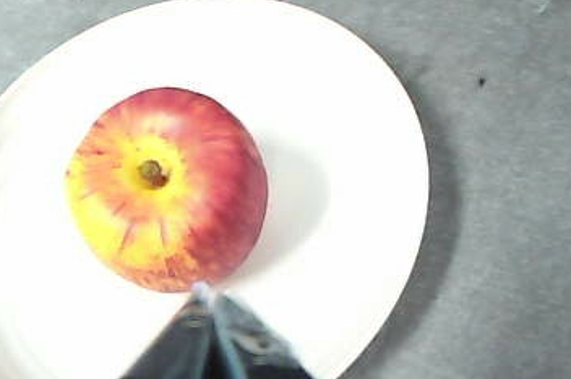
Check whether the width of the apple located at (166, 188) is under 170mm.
Yes

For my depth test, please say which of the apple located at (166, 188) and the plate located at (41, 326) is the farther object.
The plate

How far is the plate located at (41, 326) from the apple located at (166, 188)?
89mm

